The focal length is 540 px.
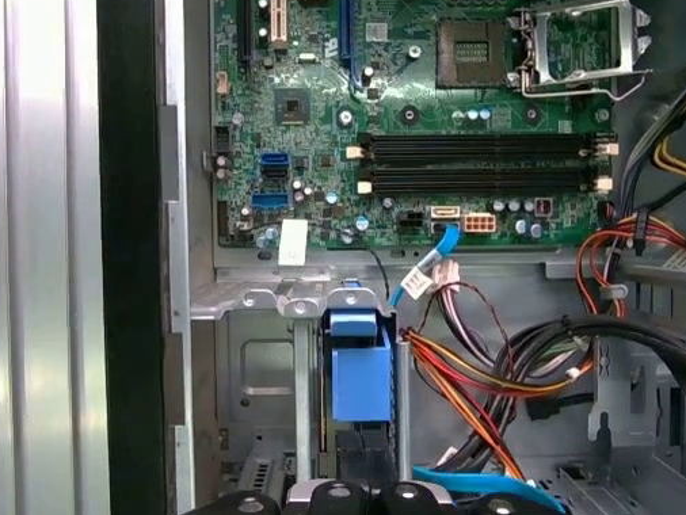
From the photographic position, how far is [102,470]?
0.352 meters

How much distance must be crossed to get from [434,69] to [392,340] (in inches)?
7.74

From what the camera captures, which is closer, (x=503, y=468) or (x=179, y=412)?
(x=179, y=412)

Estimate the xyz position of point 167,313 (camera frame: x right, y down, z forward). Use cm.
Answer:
(-5.9, 1.9, 17.9)

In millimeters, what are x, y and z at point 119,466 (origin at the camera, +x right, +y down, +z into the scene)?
(-74, 70, 176)

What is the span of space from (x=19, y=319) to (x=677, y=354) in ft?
1.247

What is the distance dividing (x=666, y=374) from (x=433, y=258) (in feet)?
0.617

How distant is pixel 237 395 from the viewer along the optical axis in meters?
0.350

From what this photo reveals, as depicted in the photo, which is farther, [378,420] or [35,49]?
[35,49]

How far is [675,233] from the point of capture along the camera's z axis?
300mm

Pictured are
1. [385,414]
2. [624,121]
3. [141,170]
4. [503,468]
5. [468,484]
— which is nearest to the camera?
[141,170]

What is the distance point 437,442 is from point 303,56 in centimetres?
26.0

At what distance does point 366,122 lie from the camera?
0.329 m

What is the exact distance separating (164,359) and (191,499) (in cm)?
5.1

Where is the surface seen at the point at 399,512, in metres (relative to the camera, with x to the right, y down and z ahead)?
(0.011, 0.049, 0.105)

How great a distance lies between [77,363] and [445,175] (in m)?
0.266

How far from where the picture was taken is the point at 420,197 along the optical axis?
1.088ft

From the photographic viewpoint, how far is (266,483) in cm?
30.6

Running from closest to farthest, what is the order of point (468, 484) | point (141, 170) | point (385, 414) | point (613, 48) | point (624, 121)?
point (141, 170) → point (385, 414) → point (468, 484) → point (613, 48) → point (624, 121)

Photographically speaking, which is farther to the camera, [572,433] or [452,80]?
[572,433]

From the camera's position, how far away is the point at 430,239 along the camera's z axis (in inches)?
13.19

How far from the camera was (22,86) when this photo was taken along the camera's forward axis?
335 mm

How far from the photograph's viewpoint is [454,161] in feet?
1.077
